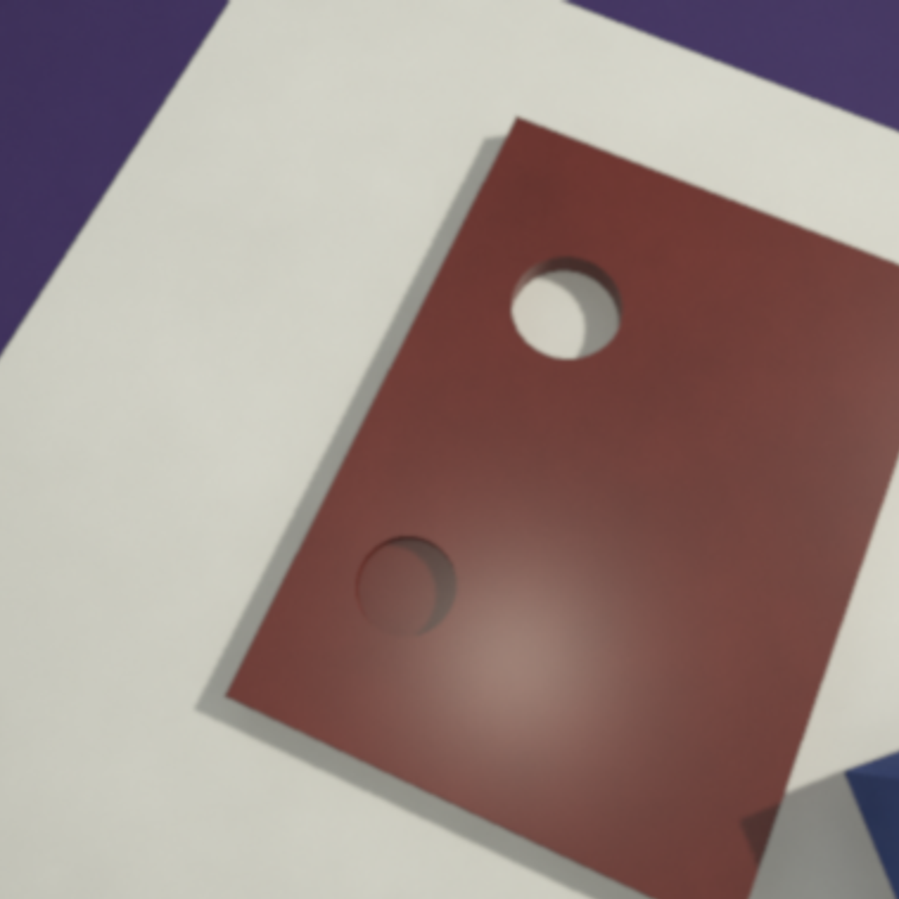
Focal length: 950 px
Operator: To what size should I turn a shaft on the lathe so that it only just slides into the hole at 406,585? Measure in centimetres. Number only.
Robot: 3
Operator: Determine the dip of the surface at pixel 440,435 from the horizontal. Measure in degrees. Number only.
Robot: 0
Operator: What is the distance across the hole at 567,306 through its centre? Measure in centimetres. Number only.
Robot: 3
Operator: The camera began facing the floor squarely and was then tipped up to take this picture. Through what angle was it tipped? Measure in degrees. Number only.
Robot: 16
